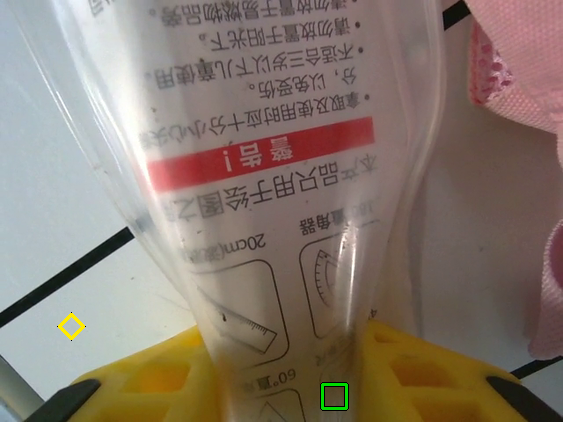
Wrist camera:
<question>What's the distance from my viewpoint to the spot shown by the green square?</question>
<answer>0.081 meters.</answer>
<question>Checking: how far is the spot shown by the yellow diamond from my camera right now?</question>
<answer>0.105 meters.</answer>
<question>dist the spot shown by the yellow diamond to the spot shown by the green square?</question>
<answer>0.081 meters.</answer>
